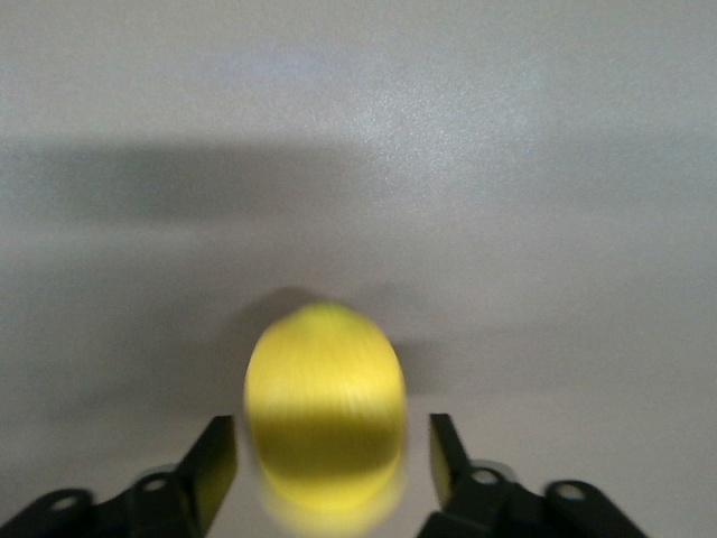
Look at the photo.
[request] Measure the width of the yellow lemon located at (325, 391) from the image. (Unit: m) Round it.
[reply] 0.06 m
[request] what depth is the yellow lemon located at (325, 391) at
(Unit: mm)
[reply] 156 mm
